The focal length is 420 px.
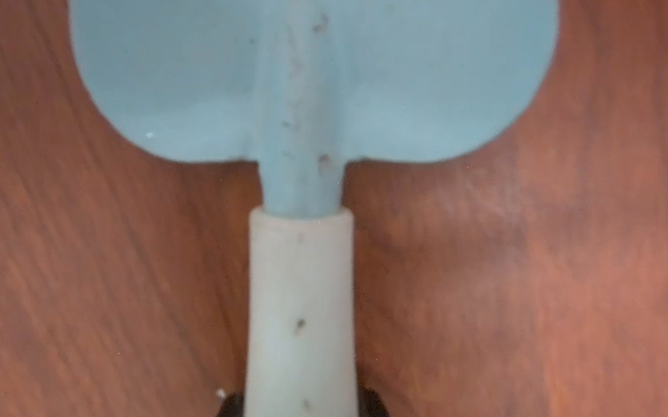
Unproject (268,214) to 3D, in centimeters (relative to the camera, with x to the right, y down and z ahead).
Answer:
(-1.2, 0.1, 7.4)

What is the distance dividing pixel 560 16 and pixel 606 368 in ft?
0.236

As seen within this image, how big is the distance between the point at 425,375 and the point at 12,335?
95 mm

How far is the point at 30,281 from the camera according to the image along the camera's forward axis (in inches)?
3.57

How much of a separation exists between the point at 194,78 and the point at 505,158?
0.060 metres

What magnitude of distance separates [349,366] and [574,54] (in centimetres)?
6.7

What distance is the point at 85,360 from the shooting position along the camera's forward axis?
0.319 ft

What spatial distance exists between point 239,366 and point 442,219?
5.5 cm

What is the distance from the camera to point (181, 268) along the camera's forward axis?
0.089 meters

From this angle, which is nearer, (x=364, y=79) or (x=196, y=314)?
(x=364, y=79)

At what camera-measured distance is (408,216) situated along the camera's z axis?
0.282 feet

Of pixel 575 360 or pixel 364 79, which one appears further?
pixel 575 360

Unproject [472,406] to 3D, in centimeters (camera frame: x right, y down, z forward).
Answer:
(3.1, 4.2, 10.2)

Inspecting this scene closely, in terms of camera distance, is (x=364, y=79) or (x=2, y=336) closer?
(x=364, y=79)

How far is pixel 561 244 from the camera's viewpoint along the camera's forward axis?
89 millimetres

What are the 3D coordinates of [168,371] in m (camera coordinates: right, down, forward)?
(-0.039, 0.035, 0.098)

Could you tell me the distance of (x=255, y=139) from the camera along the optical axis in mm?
73

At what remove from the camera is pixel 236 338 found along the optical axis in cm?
9.5

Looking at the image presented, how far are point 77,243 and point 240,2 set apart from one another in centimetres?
5.9

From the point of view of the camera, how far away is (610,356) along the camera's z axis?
99 millimetres

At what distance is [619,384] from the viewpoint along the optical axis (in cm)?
10.1
